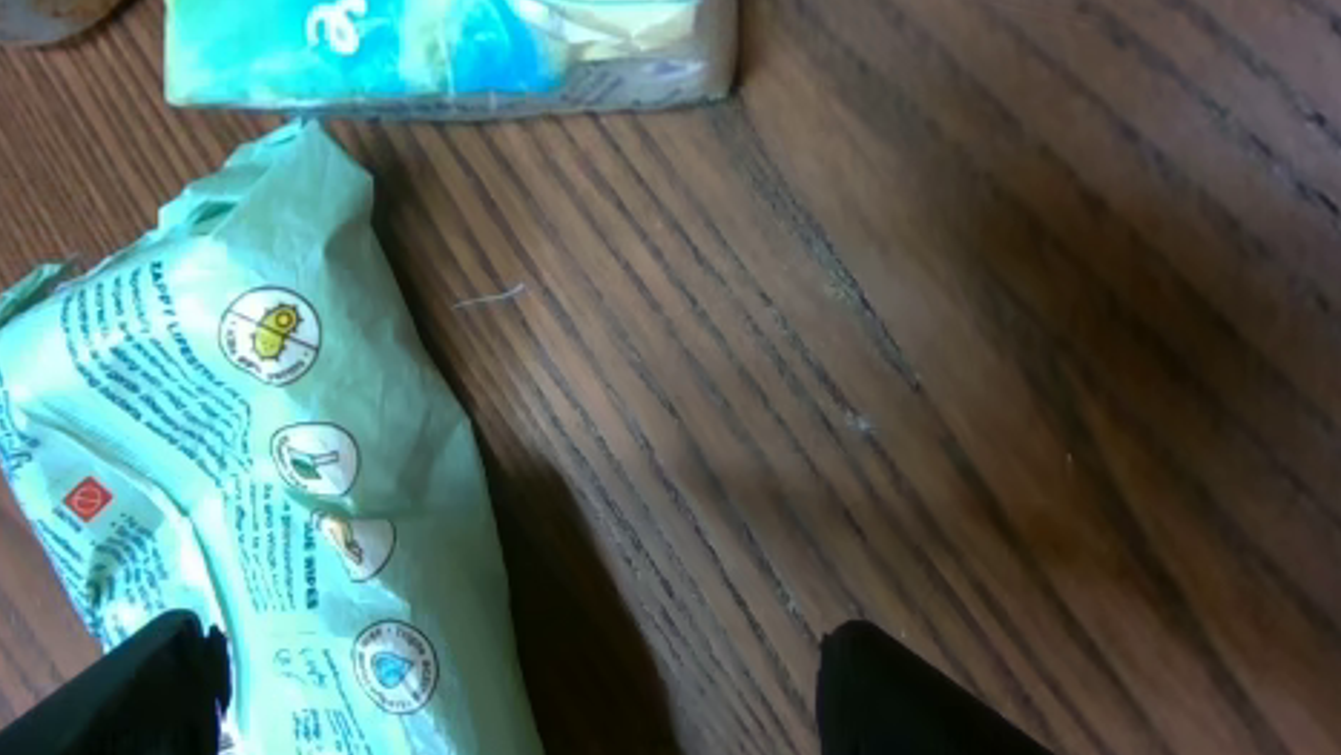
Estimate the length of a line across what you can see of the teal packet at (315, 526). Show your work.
True span ≈ 6.8 cm
Endpoints: (84, 621), (477, 461)
Span in the image = √((477 − 84)² + (621 − 461)²) = 424 px
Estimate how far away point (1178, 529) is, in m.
0.11
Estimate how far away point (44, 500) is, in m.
0.13
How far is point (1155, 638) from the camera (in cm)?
10.8
